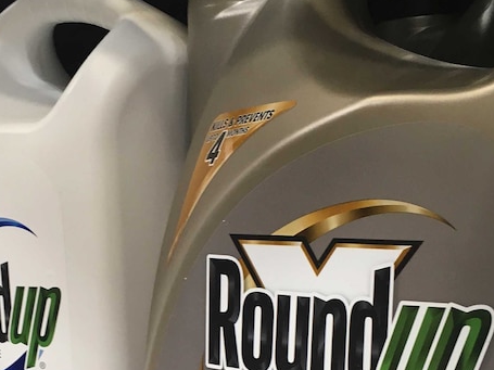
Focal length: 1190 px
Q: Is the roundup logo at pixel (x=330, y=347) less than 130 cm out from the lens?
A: yes
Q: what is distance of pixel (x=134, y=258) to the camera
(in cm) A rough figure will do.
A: 62
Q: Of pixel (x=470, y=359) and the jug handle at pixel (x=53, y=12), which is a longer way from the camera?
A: jug handle at pixel (x=53, y=12)
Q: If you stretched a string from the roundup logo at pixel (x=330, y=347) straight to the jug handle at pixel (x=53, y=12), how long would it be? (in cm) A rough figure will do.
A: 26
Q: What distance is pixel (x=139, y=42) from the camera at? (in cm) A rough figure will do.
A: 61
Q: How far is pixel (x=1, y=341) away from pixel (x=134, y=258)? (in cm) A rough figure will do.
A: 9
